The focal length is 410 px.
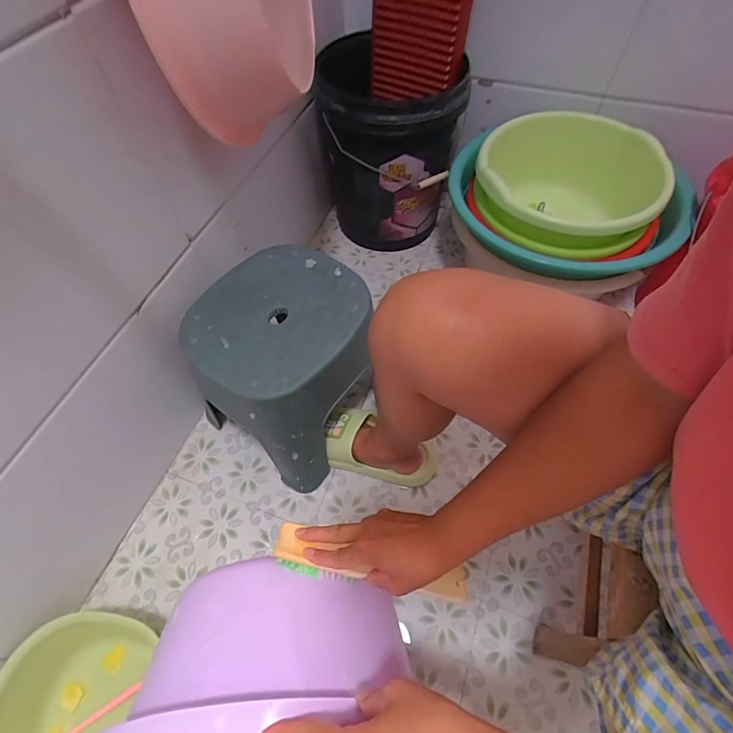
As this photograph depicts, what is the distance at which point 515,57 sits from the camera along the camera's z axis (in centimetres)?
80.8

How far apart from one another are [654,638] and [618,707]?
64mm

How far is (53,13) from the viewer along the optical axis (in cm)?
41.4

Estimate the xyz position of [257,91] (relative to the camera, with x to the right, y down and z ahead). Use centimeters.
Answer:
(-13.6, -34.1, 50.4)

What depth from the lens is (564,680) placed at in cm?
59.6

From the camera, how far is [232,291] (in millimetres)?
634

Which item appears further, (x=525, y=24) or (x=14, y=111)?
(x=525, y=24)

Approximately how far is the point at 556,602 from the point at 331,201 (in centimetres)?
99.6

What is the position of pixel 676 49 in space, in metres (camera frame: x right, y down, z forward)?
(0.624, -0.638, 0.817)

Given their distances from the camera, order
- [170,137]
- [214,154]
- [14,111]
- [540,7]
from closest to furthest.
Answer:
[14,111] → [170,137] → [214,154] → [540,7]

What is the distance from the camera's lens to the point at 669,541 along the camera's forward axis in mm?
313

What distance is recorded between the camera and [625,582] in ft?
1.45

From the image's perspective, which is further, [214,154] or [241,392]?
[214,154]

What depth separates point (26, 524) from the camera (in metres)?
0.62

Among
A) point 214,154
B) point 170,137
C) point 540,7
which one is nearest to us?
point 170,137

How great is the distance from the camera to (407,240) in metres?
1.06

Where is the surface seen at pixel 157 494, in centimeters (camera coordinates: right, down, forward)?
(-39.0, 23.8, 75.6)

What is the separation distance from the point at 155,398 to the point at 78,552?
0.28m

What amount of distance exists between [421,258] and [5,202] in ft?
2.74

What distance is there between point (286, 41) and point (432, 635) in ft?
2.95

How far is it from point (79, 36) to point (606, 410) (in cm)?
63.4

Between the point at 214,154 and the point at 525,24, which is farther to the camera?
the point at 525,24

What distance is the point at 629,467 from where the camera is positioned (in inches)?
11.78
